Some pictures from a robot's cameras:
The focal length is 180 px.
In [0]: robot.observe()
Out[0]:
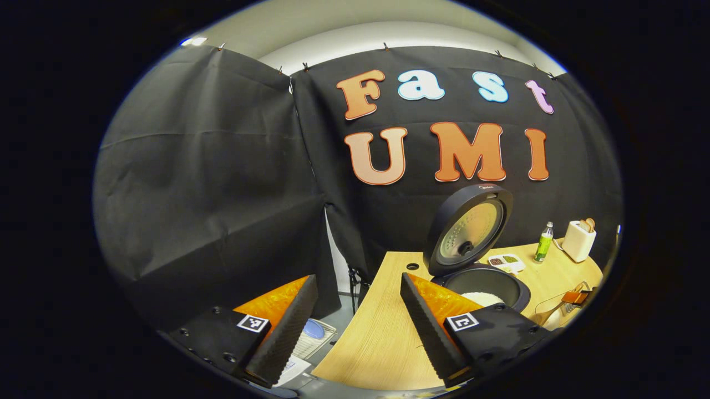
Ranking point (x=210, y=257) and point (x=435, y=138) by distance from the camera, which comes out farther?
point (x=435, y=138)
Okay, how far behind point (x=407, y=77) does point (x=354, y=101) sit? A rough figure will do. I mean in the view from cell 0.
15 centimetres
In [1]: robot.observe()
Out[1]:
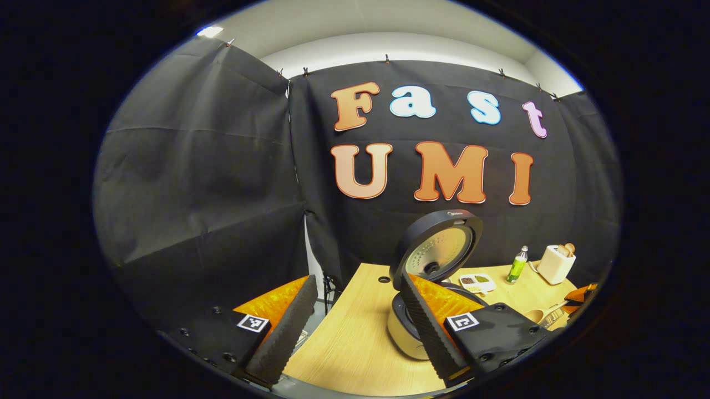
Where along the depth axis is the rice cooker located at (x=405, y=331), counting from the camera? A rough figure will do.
27 centimetres
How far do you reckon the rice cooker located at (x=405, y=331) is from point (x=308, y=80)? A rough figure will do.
147 centimetres
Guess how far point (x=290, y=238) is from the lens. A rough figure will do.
90 centimetres
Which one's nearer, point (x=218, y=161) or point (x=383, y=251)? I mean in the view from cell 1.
point (x=218, y=161)
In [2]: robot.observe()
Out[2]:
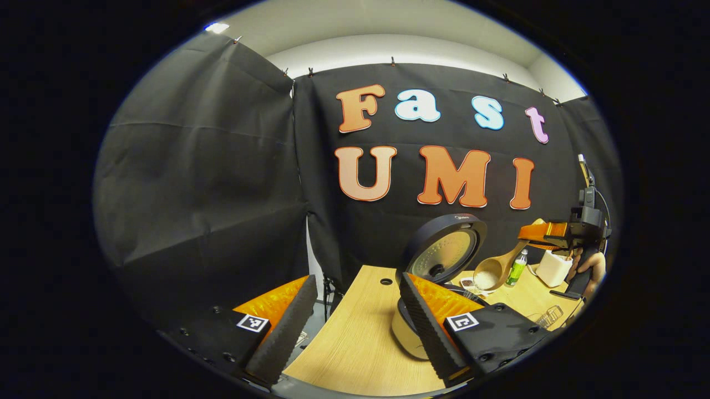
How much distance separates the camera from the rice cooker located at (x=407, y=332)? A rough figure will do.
29 centimetres
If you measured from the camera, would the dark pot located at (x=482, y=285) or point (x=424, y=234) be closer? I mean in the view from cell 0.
the dark pot located at (x=482, y=285)
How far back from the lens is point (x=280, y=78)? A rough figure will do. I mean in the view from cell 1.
83 centimetres
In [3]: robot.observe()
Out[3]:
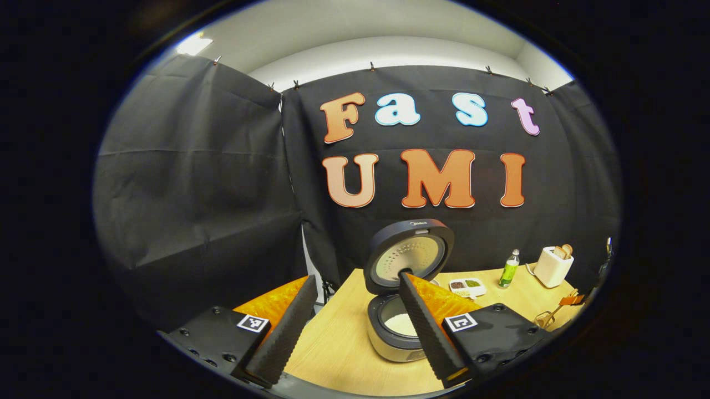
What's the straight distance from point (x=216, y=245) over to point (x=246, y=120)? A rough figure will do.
72 centimetres
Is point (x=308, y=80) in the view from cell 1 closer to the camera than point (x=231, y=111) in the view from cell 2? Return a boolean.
false
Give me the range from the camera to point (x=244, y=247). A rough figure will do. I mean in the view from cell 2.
56 centimetres
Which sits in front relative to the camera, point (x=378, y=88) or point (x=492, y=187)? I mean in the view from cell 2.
point (x=492, y=187)
